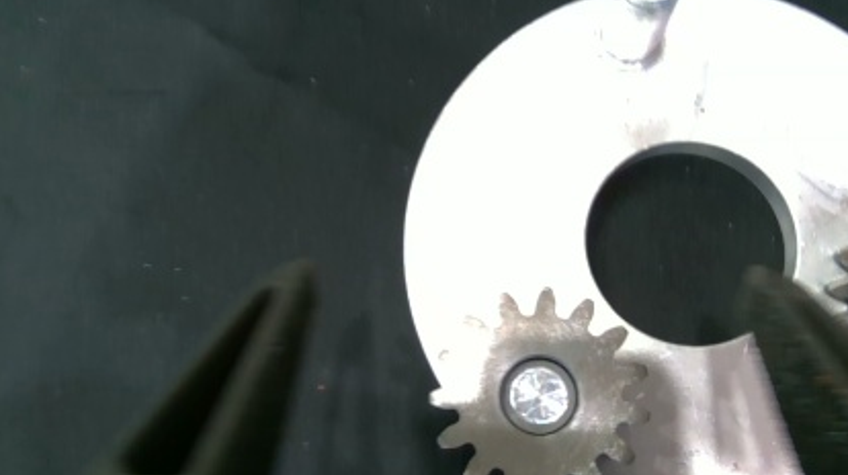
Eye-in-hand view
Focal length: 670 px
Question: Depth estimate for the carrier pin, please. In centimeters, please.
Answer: 13.9

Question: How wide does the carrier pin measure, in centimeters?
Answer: 1.5

